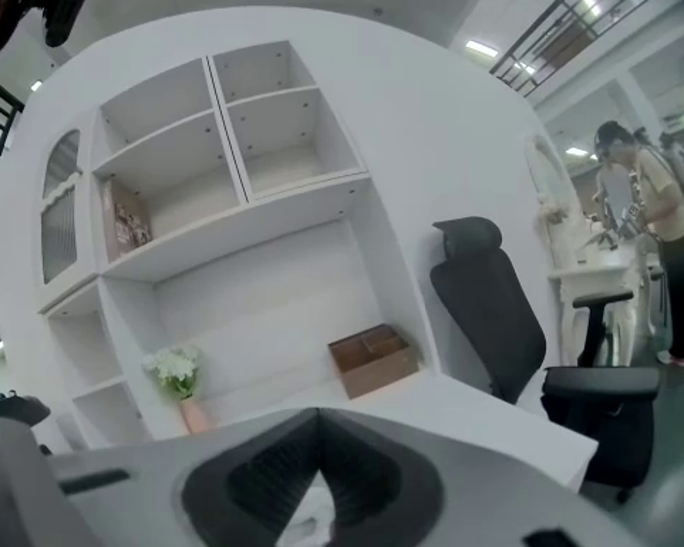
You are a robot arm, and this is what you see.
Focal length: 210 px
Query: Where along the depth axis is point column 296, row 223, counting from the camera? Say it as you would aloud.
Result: six hundred twenty-five millimetres
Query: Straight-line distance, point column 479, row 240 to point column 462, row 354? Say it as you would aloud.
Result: four hundred thirty millimetres
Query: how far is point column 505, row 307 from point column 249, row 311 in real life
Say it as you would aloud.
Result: eight hundred sixty-three millimetres
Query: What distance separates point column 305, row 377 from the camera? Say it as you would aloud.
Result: six hundred fifteen millimetres
